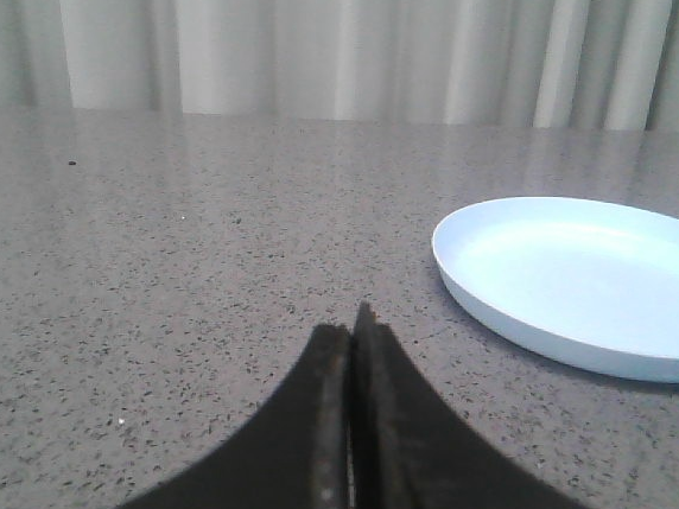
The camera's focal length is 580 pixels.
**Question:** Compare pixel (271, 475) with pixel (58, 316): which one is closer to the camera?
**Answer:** pixel (271, 475)

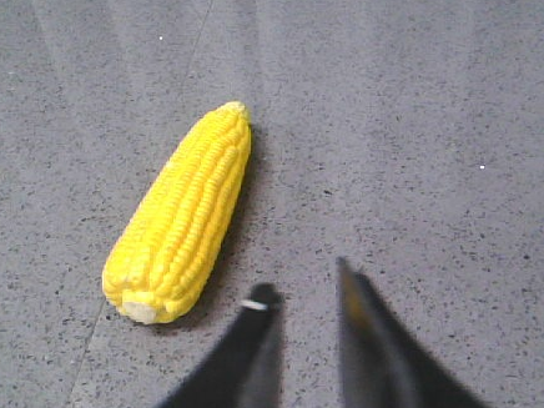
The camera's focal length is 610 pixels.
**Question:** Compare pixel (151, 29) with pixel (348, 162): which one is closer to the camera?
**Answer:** pixel (348, 162)

